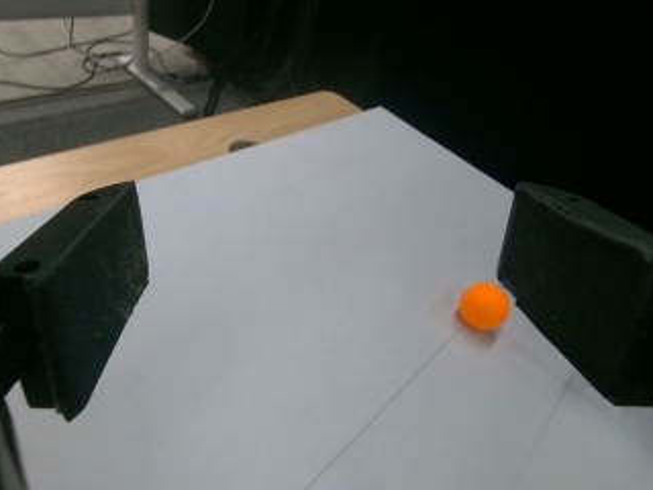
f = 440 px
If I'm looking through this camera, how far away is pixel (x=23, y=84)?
167.4 centimetres
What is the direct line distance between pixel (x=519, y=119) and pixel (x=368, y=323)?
99.0 centimetres
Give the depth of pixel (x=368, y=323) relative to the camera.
36.9 centimetres
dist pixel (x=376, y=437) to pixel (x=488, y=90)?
113.1 centimetres
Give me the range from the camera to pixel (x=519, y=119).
116.0 centimetres
